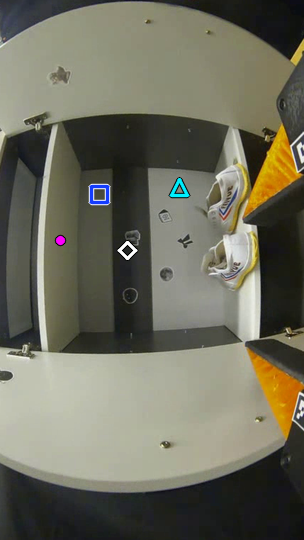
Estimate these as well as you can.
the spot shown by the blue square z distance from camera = 63.6 cm
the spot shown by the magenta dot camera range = 44.6 cm
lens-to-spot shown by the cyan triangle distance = 66.3 cm
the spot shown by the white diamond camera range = 62.8 cm
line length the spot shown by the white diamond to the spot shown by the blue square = 20.1 cm
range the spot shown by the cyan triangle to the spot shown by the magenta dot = 43.0 cm
